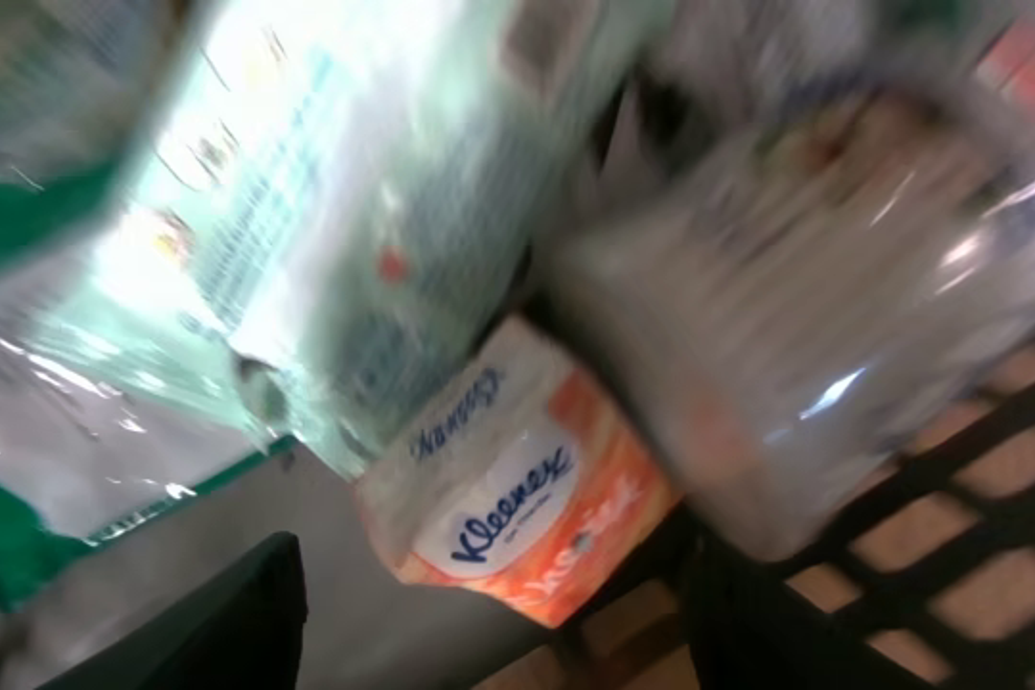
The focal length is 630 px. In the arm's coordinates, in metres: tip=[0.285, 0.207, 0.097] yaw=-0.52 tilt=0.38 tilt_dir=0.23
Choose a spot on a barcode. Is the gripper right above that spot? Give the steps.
Barcode: pixel (535, 35)
Where the gripper would land: (446, 488)
Offset right in the picture ≈ 0.024 m
Offset up in the picture ≈ 0.090 m
Picture right, in the arm's axes = (cos(yaw), sin(yaw)) = (cos(-0.52), sin(-0.52)) = (0.868, -0.497)
Picture up, in the arm's axes = (-sin(yaw), cos(yaw)) = (0.497, 0.868)
Move = offset right × picture right + offset up × picture up = 0.024 × (0.868, -0.497) + 0.090 × (0.497, 0.868) = (0.066, 0.066) m
Goal = tip + move = (0.285, 0.207) + (0.066, 0.066) = (0.351, 0.273) m
Length of the move = √(0.066² + 0.066²) = 0.093 m
Lined up (within 0.02 m)? 0.093 ≥ 0.02, so no
